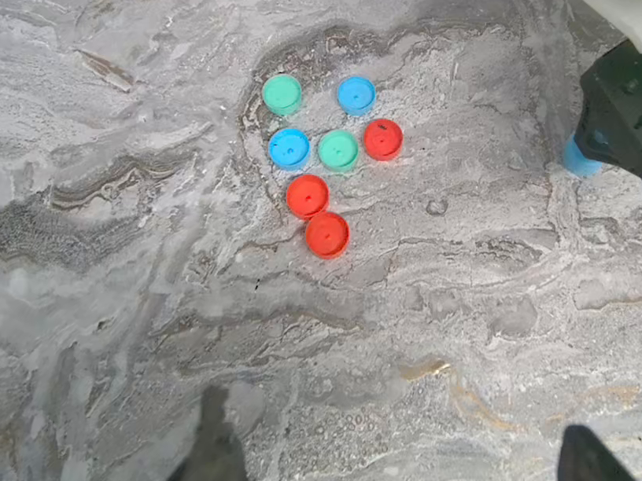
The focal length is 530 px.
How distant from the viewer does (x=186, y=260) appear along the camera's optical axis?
1.091 ft

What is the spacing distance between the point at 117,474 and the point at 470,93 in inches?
11.46

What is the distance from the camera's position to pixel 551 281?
309 millimetres

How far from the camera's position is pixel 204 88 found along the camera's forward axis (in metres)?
0.37

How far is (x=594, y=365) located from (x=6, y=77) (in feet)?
1.35

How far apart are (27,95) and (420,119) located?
10.31 inches

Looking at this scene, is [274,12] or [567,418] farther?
[274,12]

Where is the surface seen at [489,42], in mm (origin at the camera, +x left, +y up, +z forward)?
(-125, 138, 364)

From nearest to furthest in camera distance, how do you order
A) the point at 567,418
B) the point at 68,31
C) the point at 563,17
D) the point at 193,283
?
the point at 567,418 → the point at 193,283 → the point at 563,17 → the point at 68,31

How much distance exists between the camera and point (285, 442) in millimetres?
299

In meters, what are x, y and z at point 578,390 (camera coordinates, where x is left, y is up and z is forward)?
(-0.145, -0.077, 0.291)

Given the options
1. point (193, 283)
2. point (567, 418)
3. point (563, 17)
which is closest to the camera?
point (567, 418)

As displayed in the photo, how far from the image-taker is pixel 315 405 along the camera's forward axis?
0.30m

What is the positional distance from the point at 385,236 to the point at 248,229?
84 mm

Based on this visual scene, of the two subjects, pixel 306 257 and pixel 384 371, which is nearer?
pixel 384 371

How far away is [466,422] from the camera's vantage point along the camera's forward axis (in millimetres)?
293

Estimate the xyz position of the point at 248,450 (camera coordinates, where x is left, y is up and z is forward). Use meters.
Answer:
(0.034, -0.098, 0.300)

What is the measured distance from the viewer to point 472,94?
1.153 feet

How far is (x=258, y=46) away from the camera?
376 millimetres

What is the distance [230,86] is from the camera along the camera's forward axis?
36.7 cm

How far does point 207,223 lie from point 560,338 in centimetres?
21.9

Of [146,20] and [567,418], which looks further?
[146,20]

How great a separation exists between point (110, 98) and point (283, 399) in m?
0.22
